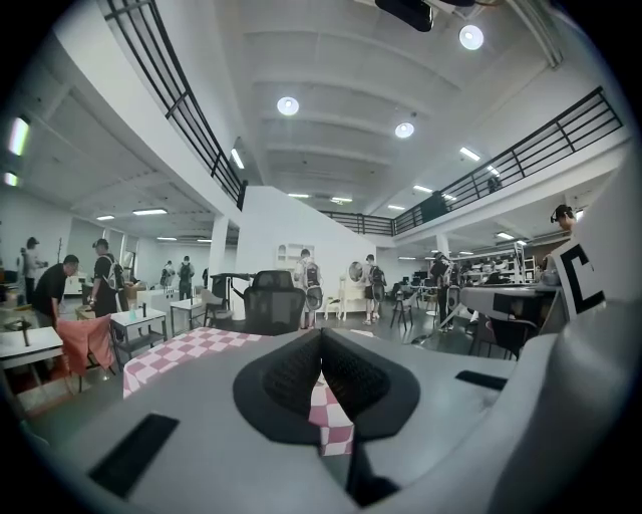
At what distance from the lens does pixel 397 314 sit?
12.240ft

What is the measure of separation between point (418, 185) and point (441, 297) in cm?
677.9

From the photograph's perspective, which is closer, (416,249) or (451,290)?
(451,290)

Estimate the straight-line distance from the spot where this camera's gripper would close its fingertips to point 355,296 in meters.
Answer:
4.163

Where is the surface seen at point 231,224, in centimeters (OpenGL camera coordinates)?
(-241.6, 80.8, -383.0)

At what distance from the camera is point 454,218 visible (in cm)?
353.7

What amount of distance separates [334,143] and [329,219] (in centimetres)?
358.5

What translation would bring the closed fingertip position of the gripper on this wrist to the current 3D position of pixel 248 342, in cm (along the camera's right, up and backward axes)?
(-40.2, -44.6, -62.6)

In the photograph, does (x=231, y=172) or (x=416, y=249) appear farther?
(x=416, y=249)

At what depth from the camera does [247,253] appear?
396.3 cm

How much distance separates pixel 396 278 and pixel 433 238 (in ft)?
9.213

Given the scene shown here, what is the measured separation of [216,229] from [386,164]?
7.298m

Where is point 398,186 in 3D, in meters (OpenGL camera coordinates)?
(4.205, 3.555, -7.110)

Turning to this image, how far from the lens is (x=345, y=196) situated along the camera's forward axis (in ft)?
28.929

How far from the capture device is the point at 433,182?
6474mm

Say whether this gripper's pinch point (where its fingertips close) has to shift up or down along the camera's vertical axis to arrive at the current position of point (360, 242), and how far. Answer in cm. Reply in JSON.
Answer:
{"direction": "up", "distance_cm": 40.2}

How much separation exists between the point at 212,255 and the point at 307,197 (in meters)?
6.725

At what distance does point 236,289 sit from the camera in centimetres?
265.4

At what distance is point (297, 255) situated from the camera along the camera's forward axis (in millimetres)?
3968

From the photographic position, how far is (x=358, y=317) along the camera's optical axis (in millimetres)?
3921

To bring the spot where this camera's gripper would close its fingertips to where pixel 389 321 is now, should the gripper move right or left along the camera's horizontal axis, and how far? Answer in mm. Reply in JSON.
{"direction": "right", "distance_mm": 1789}

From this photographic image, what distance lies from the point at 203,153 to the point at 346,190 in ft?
24.151

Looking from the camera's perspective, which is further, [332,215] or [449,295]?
[332,215]

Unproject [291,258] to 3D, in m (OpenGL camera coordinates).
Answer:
(-0.718, -0.128, -3.930)

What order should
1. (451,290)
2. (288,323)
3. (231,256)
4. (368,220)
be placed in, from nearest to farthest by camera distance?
(288,323)
(451,290)
(231,256)
(368,220)

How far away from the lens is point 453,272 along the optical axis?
8.612 ft

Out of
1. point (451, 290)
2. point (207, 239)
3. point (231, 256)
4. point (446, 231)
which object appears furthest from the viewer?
point (231, 256)
